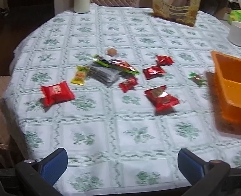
Prompt: Guess how far the point at (163, 101) is from the lens. Use cm.
Response: 39.5

Prompt: How far does the point at (96, 126) lie from the point of view of this shot (cm)?
Response: 36.6

Prompt: Check: the point at (25, 91) nearer than 59 cm to camera? Answer yes or no.
Response: Yes.

Prompt: is the point at (138, 13) more distant from the lens than the point at (104, 114)
Answer yes or no.
Response: Yes.

Prompt: camera to the point at (44, 13) distance pls
Use cm.
Response: 257.4

